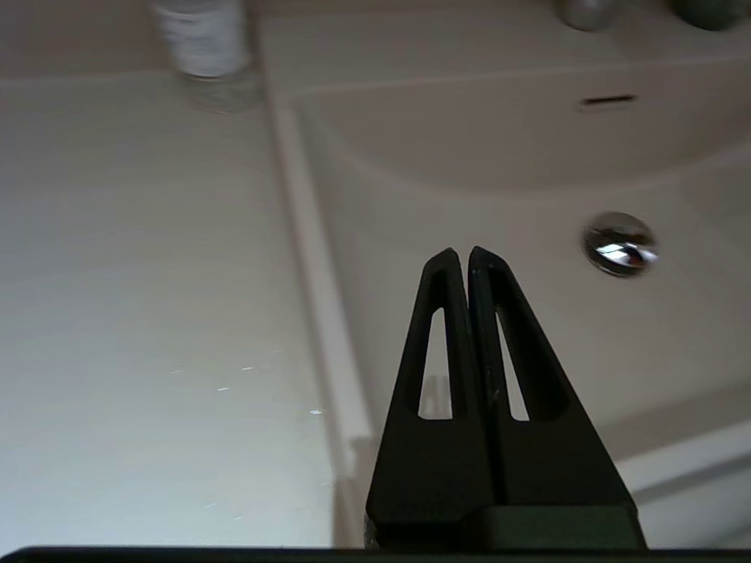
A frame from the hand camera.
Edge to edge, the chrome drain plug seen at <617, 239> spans 68 millimetres.
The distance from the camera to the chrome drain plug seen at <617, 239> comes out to 476 millimetres.
